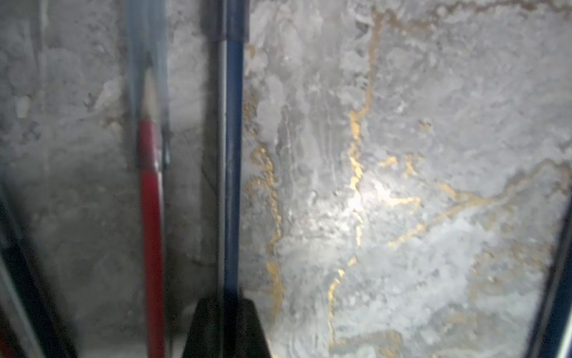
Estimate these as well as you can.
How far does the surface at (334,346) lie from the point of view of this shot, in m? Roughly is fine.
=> Somewhere near 0.11 m.
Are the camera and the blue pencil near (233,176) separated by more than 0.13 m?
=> no
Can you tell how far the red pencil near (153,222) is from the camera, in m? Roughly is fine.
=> It's about 0.08 m away.
